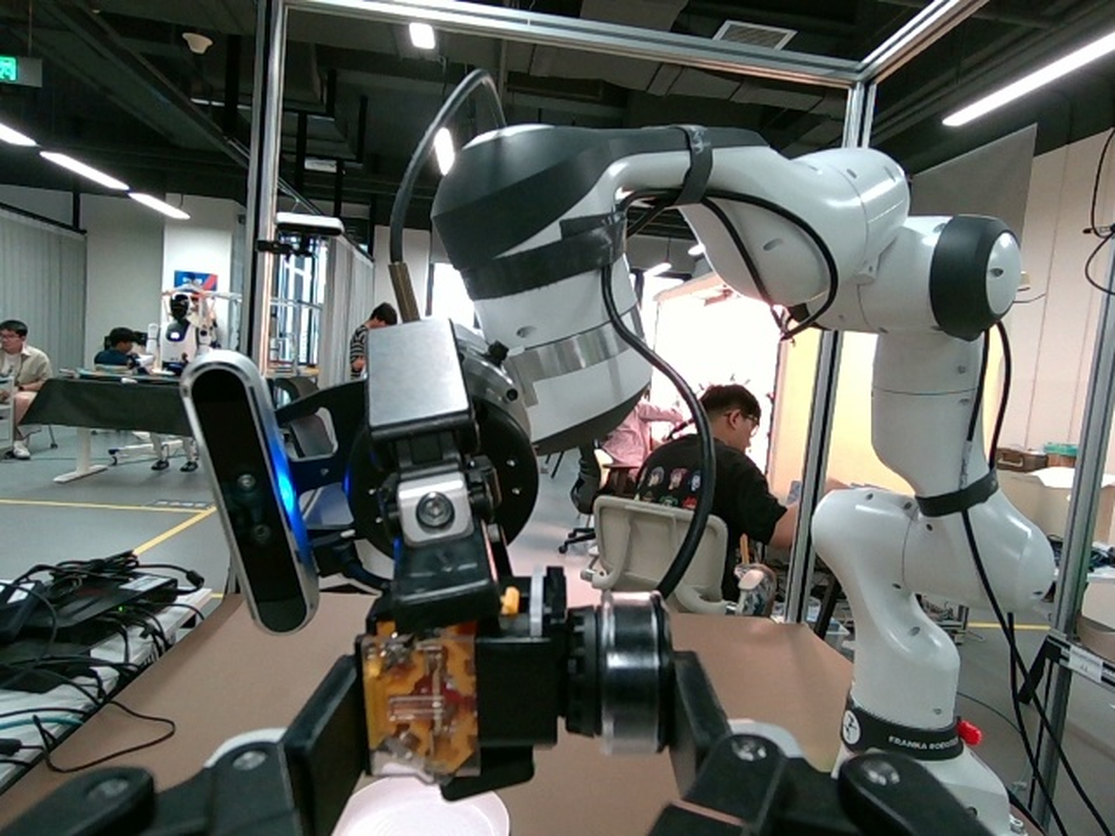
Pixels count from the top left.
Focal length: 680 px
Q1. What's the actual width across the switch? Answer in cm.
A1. Roughly 2.3cm.

